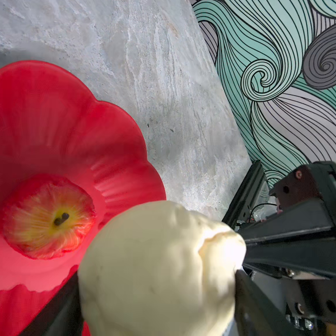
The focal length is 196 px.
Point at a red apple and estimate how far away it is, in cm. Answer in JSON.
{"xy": [47, 217], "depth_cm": 14.3}
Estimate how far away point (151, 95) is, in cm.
35.2
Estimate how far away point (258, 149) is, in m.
0.668
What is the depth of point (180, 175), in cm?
36.5
